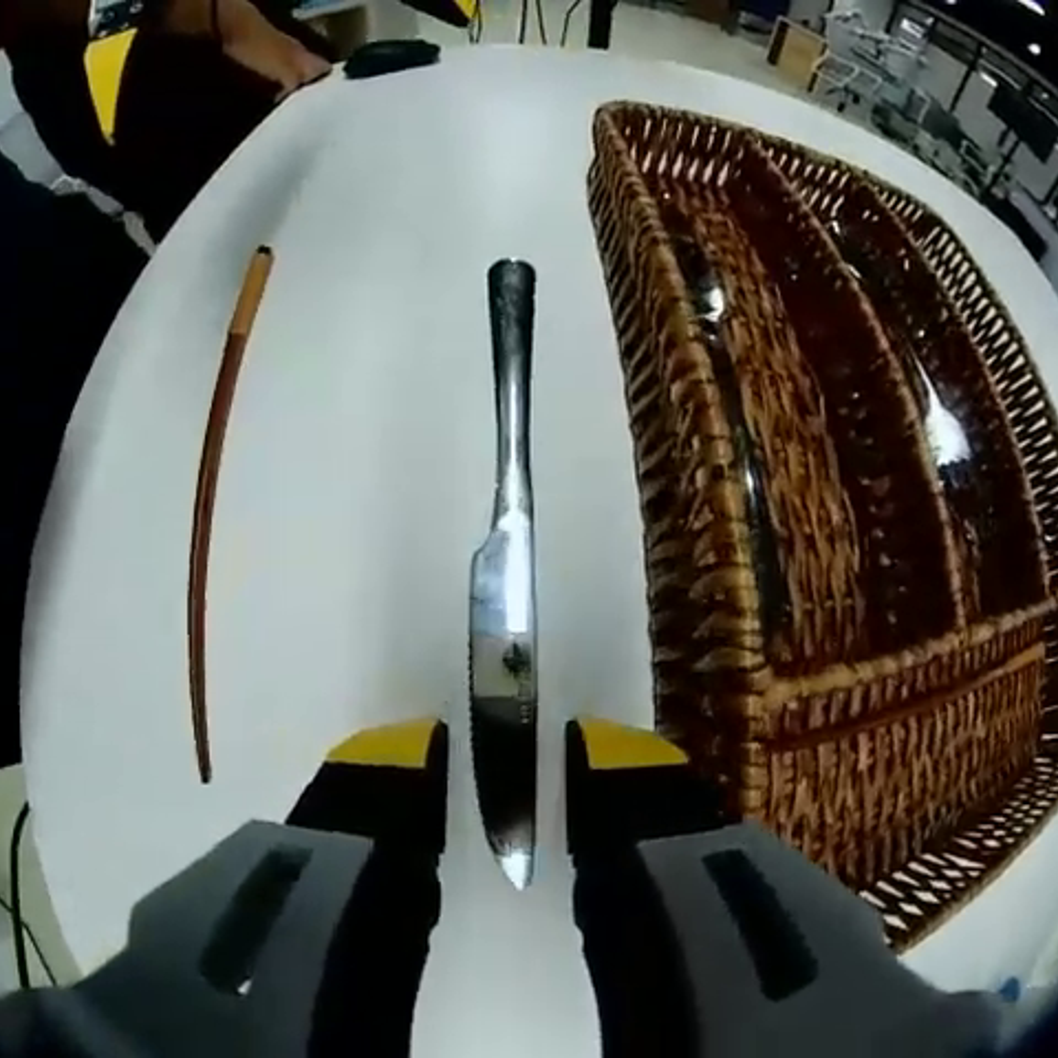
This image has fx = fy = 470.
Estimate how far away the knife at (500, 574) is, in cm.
13.6
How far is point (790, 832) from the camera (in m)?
0.10
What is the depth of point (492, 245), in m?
0.19
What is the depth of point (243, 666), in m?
0.13
